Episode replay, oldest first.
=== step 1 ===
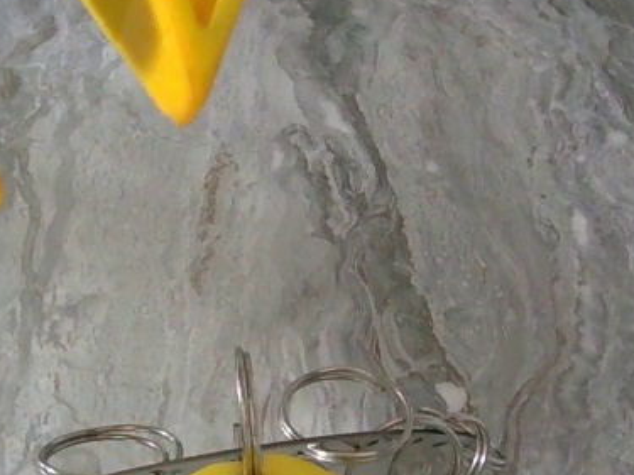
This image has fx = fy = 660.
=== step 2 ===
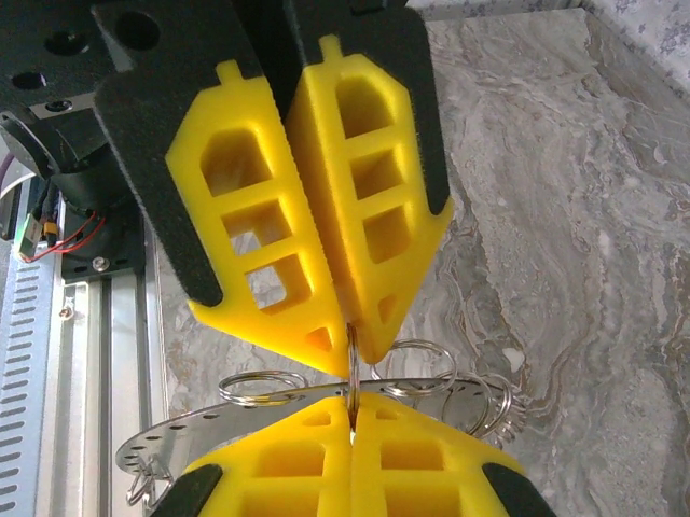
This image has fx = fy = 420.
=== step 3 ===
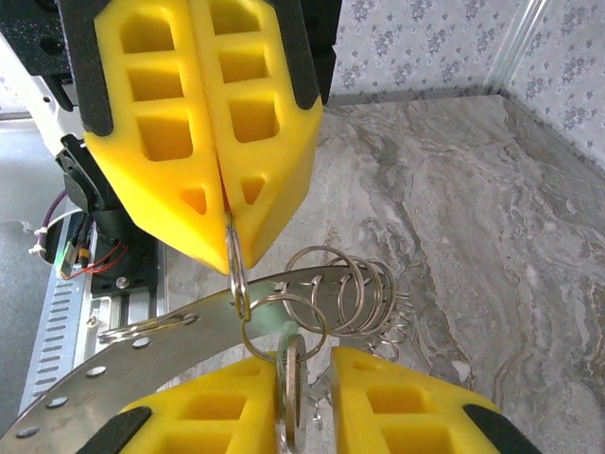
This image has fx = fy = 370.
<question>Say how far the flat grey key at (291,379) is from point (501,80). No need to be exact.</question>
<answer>about 0.95 m</answer>
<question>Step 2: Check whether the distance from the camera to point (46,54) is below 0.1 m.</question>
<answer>yes</answer>
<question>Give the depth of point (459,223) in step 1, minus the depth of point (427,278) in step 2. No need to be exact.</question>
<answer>0.07 m</answer>
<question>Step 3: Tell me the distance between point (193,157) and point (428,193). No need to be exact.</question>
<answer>about 0.54 m</answer>
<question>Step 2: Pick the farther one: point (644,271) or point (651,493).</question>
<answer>point (644,271)</answer>
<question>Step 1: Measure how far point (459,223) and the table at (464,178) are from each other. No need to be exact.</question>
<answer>about 0.04 m</answer>
